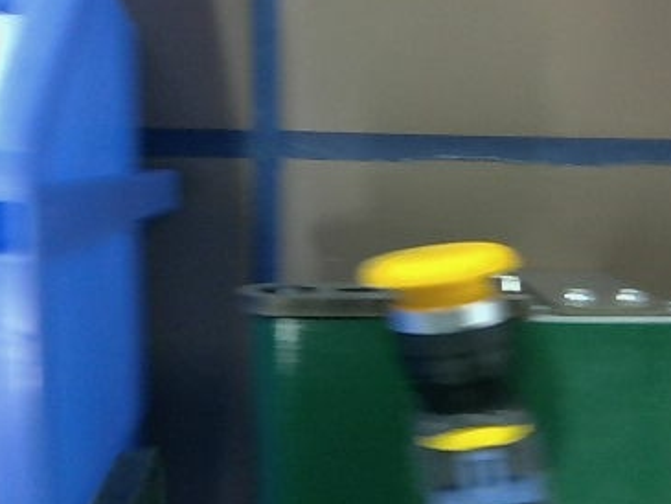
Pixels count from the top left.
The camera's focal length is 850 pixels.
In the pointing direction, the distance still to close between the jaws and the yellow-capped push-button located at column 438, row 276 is 0.07 m.
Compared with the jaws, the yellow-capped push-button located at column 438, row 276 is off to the right.
